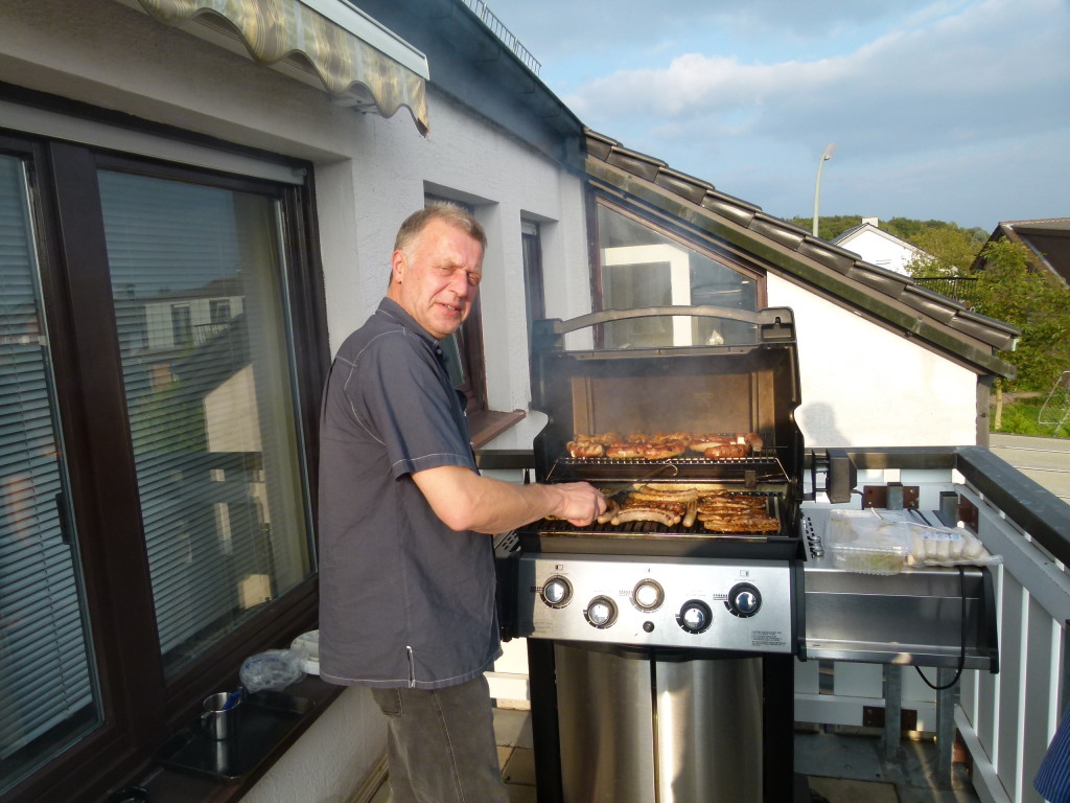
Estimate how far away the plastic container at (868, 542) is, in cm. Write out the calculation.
Edge pixels: (825, 542), (911, 542)
Physical size ≈ 25.8 cm
Size in pixels = 911 - 825 = 86 px
Focal length ≈ 720 px
Depth = focal length * physical size / size in pixels = 720 * 25.8 / 86 = 216.0 cm
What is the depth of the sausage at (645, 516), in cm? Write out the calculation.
Edge pixels: (611, 518), (680, 520)
Physical size ≈ 23.7 cm
Size in pixels = sqrt((680 - 611)^2 + (520 - 518)^2) = 69 px
Depth = focal length * physical size / size in pixels = 720 * 23.7 / 69 = 247.3 cm
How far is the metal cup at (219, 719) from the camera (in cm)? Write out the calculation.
Edge pixels: (222, 691), (222, 740)
Physical size ≈ 14.8 cm
Size in pixels = 740 - 691 = 49 px
Depth = focal length * physical size / size in pixels = 720 * 14.8 / 49 = 217.5 cm
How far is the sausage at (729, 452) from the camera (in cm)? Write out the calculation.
Edge pixels: (703, 453), (750, 449)
Physical size ≈ 18.2 cm
Size in pixels = sqrt((750 - 703)^2 + (453 - 449)^2) = 47 px
Depth = focal length * physical size / size in pixels = 720 * 18.2 / 47 = 278.8 cm
